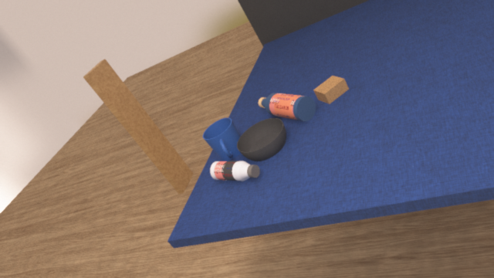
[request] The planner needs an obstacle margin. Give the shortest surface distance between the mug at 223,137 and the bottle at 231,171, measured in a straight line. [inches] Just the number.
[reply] 0.7
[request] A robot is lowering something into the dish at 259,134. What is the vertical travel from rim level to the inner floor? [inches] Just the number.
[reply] 1.6
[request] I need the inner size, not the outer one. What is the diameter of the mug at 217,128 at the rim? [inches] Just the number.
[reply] 3.4
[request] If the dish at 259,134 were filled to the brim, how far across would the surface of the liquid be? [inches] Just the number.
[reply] 5.1
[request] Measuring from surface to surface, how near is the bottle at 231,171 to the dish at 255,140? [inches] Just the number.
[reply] 0.9
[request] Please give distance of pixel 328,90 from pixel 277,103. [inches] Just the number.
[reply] 5.4
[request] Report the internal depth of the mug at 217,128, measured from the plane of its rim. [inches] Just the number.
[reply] 3.2
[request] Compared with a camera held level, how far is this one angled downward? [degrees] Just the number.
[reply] 27
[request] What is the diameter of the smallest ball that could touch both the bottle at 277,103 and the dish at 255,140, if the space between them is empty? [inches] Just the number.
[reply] 1.1
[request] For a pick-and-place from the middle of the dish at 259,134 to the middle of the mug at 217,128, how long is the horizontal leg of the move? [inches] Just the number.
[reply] 4.8
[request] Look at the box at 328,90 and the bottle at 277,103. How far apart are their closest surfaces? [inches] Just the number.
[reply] 1.2
